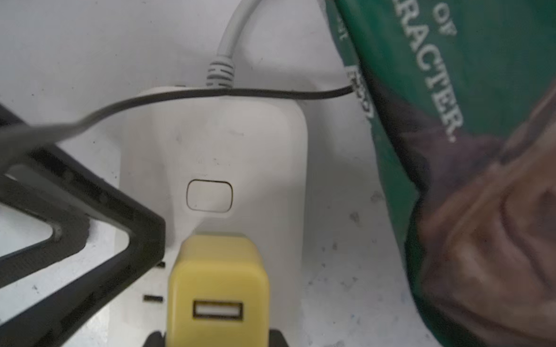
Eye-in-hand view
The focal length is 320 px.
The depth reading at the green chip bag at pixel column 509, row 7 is 9.2 centimeters.
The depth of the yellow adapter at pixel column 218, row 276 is 7.9 centimeters.
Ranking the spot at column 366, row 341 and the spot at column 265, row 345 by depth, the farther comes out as the spot at column 366, row 341.
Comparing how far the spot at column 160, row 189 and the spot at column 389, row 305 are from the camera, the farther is the spot at column 389, row 305.
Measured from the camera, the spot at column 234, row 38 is 14.4 centimeters away.
